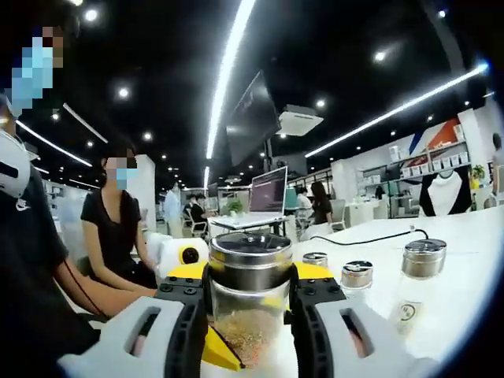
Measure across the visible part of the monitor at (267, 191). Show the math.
Real size: about 21.4 cm
Opposite edges: (266, 211), (268, 173)
Size in pixels = sqrt((268 - 266)^2 + (211 - 173)^2) = 38 px
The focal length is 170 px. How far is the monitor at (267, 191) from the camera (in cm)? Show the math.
Distance = focal length * real size / size in pixels = 170 * 21.4 / 38 = 95.7 cm
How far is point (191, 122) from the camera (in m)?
3.401
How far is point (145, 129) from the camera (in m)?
3.284
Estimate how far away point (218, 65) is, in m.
1.935
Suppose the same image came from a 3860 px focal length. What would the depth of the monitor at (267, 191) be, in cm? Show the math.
Distance = focal length * real size / size in pixels = 3860 * 21.4 / 38 = 2173.8 cm
